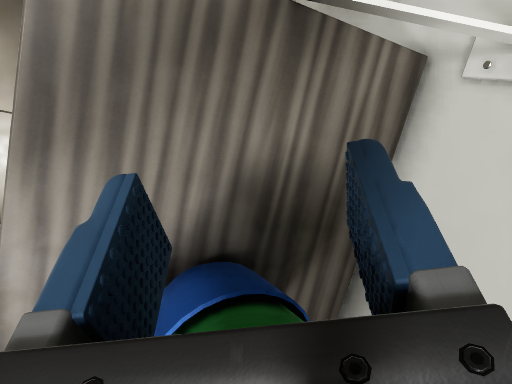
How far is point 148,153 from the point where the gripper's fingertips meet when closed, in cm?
15.4

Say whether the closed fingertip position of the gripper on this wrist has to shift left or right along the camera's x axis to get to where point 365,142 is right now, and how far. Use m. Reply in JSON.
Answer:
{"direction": "right", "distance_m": 0.035}

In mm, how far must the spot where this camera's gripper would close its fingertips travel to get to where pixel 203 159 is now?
156

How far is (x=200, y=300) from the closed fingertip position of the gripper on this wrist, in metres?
0.114

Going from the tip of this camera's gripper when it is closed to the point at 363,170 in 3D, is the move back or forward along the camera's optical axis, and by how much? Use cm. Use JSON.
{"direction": "back", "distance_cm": 2.8}

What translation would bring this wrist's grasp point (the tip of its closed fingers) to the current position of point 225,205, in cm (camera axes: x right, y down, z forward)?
(-2.2, 0.8, 16.8)

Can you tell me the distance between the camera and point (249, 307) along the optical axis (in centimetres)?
21.8

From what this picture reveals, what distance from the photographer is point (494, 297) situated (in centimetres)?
25.6

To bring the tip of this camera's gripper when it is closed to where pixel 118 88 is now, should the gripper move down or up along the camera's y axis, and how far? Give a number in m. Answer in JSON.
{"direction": "up", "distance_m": 0.069}

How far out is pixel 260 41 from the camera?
269mm

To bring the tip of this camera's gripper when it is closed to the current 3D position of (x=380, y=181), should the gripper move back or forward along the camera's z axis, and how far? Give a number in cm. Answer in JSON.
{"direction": "back", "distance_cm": 3.3}

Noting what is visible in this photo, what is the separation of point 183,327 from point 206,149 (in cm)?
12.5

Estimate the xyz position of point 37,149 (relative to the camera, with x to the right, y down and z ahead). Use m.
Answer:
(-0.137, -0.027, 0.237)

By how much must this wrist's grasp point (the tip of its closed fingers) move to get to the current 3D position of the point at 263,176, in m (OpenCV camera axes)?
(0.008, -0.015, 0.173)

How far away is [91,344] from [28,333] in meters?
0.021

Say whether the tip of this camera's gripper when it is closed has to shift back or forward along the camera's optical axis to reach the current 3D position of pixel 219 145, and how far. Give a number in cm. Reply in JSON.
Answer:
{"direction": "forward", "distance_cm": 15.0}

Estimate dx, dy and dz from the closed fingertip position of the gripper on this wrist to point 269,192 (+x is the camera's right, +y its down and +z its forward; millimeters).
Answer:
(13, -3, 179)

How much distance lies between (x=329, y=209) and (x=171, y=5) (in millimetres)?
206

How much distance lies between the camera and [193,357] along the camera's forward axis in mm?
64

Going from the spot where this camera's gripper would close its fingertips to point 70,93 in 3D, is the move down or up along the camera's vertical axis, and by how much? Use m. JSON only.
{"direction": "up", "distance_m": 0.064}
